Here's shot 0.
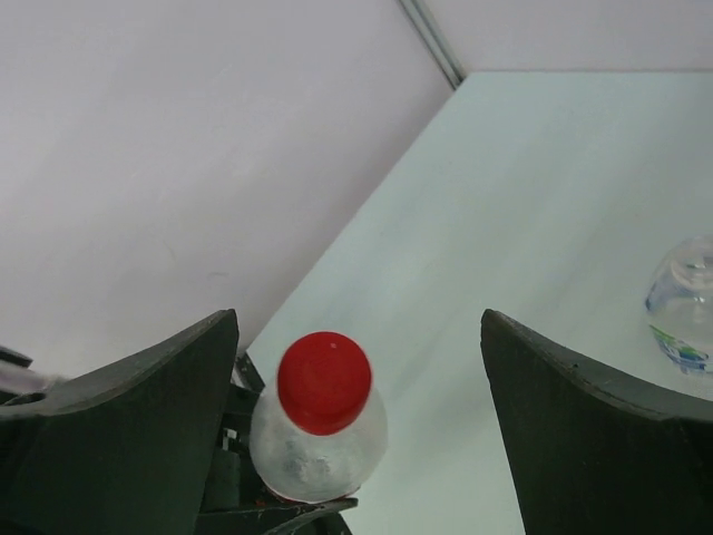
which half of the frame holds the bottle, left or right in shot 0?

Right.

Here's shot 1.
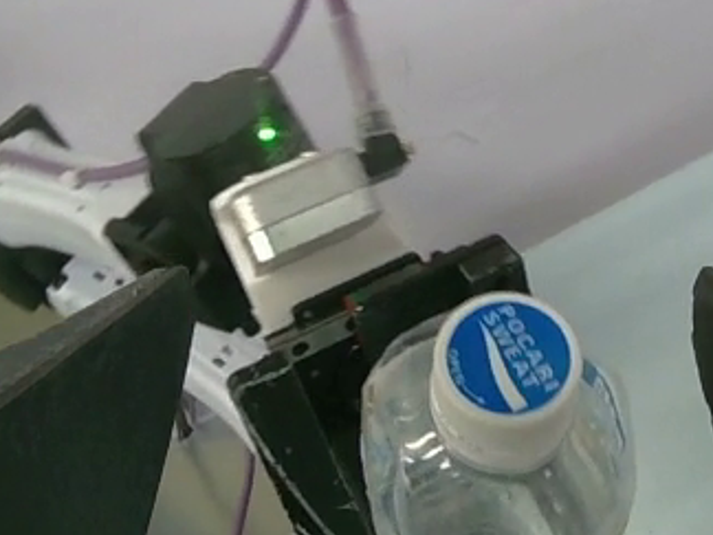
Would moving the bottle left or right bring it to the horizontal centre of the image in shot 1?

Left.

